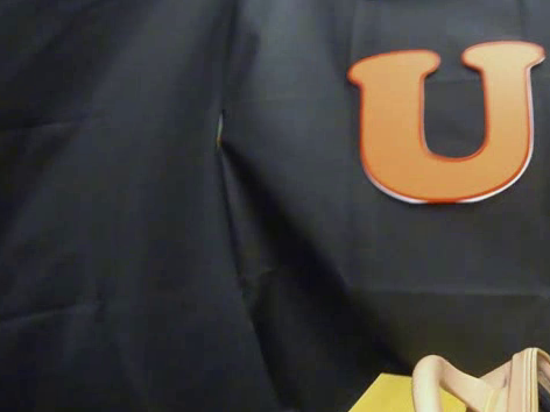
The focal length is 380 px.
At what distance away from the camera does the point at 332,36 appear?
0.618 meters

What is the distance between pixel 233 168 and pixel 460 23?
18.20 inches

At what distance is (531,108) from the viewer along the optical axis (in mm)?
403

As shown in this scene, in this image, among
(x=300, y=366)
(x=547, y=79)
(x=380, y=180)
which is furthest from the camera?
(x=300, y=366)

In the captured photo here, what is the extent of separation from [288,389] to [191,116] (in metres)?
0.599

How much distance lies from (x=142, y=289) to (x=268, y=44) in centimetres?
52.1

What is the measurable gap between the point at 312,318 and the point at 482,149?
42.6cm

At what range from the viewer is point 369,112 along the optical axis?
1.840 feet

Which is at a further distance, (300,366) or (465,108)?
(300,366)

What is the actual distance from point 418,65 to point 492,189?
0.251 m

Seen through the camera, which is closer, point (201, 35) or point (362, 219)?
point (362, 219)

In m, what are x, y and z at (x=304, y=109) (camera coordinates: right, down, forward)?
(0.038, -0.182, 0.616)

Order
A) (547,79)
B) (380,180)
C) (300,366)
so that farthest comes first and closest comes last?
1. (300,366)
2. (380,180)
3. (547,79)

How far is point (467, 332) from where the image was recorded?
17.79 inches

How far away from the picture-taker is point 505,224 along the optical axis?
0.422 meters

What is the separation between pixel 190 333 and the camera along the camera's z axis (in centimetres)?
62.0

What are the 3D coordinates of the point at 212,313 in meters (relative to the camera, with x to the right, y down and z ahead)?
(-0.121, 0.204, 0.640)

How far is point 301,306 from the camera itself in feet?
2.100

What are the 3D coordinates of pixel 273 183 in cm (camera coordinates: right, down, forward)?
(-0.4, -4.3, 63.3)

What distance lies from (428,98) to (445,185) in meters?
0.156

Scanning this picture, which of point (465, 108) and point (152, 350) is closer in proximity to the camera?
point (465, 108)

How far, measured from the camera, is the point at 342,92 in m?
0.598

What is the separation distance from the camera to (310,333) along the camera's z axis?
2.086 ft
